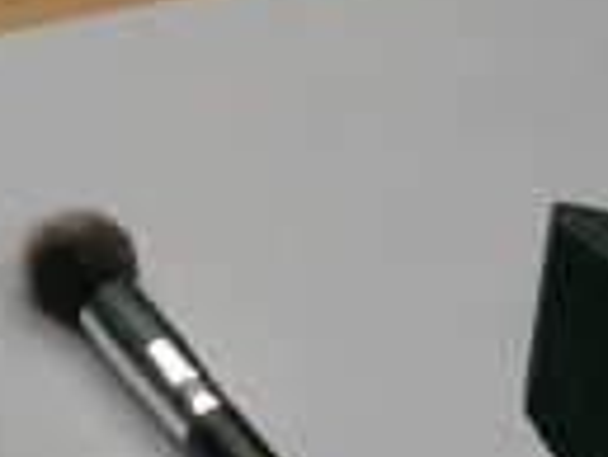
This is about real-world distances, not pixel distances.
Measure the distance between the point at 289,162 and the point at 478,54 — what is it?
149mm

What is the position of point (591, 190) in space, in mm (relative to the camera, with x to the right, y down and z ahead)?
(109, -15, 420)

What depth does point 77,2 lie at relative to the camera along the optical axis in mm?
510

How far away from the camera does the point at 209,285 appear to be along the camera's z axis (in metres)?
0.325

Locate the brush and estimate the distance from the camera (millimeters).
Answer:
(223, 445), 254 millimeters

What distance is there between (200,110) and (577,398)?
0.323 m

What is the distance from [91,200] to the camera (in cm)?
34.7

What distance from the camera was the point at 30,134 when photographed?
1.215 ft

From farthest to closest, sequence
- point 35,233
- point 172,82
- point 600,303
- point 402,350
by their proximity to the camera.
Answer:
point 172,82 → point 402,350 → point 35,233 → point 600,303

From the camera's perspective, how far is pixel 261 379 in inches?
11.62

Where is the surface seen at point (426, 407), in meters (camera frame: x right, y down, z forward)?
(0.034, 0.051, 0.301)

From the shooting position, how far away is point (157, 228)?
342mm

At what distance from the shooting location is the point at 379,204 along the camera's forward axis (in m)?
0.381

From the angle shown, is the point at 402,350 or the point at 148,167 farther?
the point at 148,167

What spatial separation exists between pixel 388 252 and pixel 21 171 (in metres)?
0.131

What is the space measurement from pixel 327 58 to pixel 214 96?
7.0cm

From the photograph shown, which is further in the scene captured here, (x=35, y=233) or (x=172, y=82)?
(x=172, y=82)

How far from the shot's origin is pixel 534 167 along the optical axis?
42.4 cm
